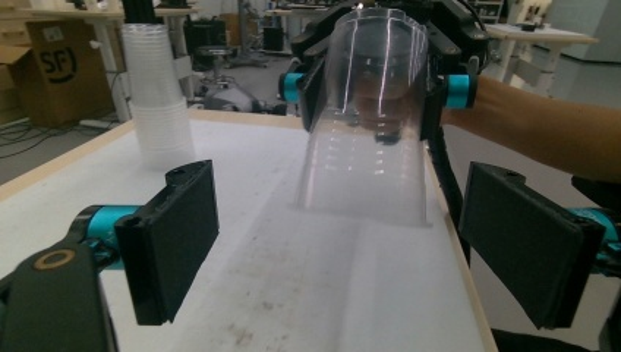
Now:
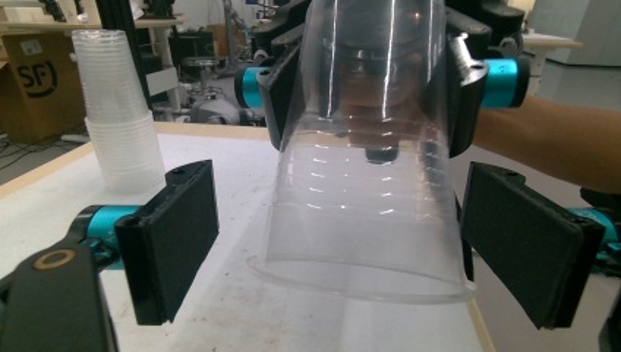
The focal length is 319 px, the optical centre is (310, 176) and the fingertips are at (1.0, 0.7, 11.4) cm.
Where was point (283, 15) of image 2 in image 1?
[312, 29]
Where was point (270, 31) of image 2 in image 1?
[302, 42]
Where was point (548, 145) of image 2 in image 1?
[537, 136]
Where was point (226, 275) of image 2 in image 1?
[253, 238]
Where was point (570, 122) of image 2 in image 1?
[557, 116]
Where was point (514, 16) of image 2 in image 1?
[482, 39]
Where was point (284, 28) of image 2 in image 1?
[313, 41]
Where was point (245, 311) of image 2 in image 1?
[272, 266]
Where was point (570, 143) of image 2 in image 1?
[556, 134]
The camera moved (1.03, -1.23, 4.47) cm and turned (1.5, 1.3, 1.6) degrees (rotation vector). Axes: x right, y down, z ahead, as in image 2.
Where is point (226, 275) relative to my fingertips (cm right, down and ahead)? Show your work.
Match in image 1: (253, 238)
Lens distortion: small
With the camera's turn undone = (253, 238) rotated by (-1.5, -1.3, -1.6) degrees = (247, 249)
Disparity in y = 249 - 275 = -26 px
Pixels from centre = 249 - 176 = 73 px
Depth = (focal length * move down - pixels from centre * move ahead) / disparity = (319 * (-1.23) - 73 * 4.47) / (-26) = (-392.37 - 326.31) / (-26) = -718.68 / (-26) = 27.6 cm
Right of the camera = (x - centre x) * depth / focal length = (226 - 310) * 27.6 / 319 = -7.3 cm
Down from the camera = (y - centre y) * depth / focal length = (275 - 176) * 27.6 / 319 = 8.6 cm
Offset = (right, down, depth) - fingertips = (-7.3, 8.6, 27.6) - (1.0, 0.7, 11.4) = (-8.3, 7.9, 16.2) cm
Between the fingers? no
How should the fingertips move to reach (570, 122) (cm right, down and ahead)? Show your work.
Match in image 1: (557, 116)
Lens distortion: small
With the camera's turn undone = (557, 116) rotated by (-1.5, -1.3, -1.6) degrees = (543, 119)
Disparity in x = 543 - 570 = -27 px
Pixels from centre = 543 - 310 = 233 px
Depth = (focal length * move right - pixels from centre * move ahead) / disparity = (319 * 1.03 - 233 * 4.47) / (-27) = (328.57 - 1041.51) / (-27) = -712.94 / (-27) = 26.4 cm
Right of the camera: about 21.8 cm
Down from the camera: about -4.5 cm
Offset = (right, down, depth) - fingertips = (21.8, -4.5, 26.4) - (1.0, 0.7, 11.4) = (20.8, -5.2, 15.0) cm
Between the fingers? no
